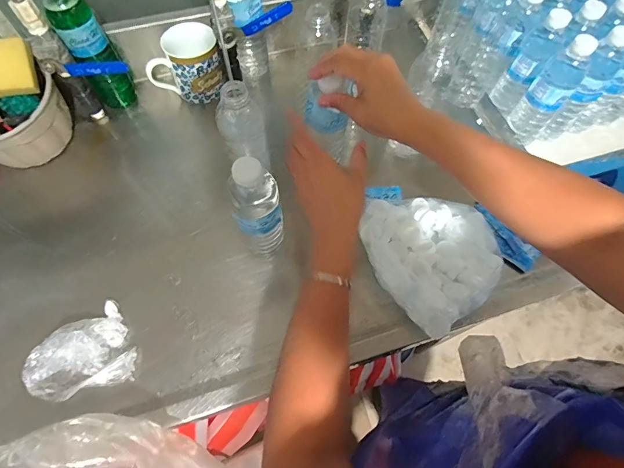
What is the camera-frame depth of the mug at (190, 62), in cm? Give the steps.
Edge pixels: (191, 21), (191, 103)
True size across the view: about 13.9 cm
Apparent size = 103 - 21 = 82 px
Focal length: about 370 px
Distance from the camera = focal length * true size / apparent size = 370 * 13.9 / 82 = 62.7 cm
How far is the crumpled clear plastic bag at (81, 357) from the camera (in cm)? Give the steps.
Edge pixels: (22, 381), (128, 336)
True size across the view: about 14.8 cm
Apparent size = sqrt((128 - 22)^2 + (381 - 336)^2) = 115 px
Distance from the camera = focal length * true size / apparent size = 370 * 14.8 / 115 = 47.6 cm
